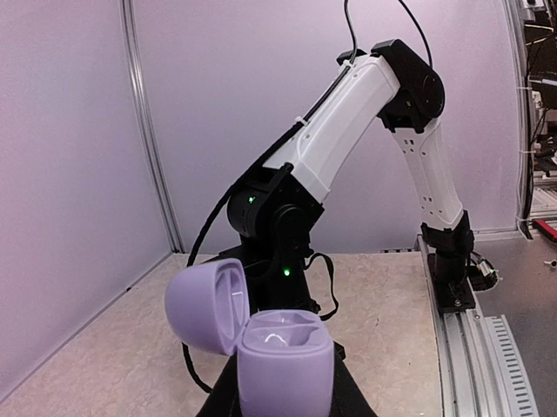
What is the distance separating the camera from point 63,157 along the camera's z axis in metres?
0.589

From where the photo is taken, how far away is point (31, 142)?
50.4 centimetres

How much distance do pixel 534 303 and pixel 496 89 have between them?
47.8 cm

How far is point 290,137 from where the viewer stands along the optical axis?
0.957ft

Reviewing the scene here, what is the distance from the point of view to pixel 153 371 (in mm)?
438

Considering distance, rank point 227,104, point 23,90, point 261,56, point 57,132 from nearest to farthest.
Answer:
1. point 23,90
2. point 57,132
3. point 261,56
4. point 227,104

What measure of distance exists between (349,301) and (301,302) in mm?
285

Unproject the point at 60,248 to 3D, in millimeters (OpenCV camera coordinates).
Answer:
(-498, 90, 574)

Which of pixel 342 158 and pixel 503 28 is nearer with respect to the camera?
pixel 342 158

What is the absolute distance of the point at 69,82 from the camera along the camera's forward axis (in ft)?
1.926

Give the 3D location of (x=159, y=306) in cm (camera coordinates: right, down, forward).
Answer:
(-27.0, 21.9, 63.7)

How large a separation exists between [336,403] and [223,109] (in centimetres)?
79.9

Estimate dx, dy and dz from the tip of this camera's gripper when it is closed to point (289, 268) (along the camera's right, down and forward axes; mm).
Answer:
(8, 5, 191)

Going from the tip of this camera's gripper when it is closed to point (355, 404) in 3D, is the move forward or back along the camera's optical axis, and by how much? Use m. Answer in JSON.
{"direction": "back", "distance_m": 0.031}

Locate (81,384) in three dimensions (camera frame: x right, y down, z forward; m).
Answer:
(-0.351, 0.310, 0.404)

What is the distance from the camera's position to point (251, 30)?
68.5cm

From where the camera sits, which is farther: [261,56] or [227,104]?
[227,104]

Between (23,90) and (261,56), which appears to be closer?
(23,90)

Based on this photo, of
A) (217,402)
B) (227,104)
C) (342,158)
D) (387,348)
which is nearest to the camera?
(217,402)

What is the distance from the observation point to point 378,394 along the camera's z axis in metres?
0.340

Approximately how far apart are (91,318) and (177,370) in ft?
1.132

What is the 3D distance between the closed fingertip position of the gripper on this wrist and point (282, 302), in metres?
0.202

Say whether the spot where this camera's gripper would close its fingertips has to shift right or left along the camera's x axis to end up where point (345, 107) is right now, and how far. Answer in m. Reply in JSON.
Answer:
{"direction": "right", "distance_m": 0.065}

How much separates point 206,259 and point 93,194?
14.06 inches

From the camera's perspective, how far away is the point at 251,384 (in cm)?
6.2

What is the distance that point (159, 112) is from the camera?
84.2 centimetres

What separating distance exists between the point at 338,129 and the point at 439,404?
35.4cm
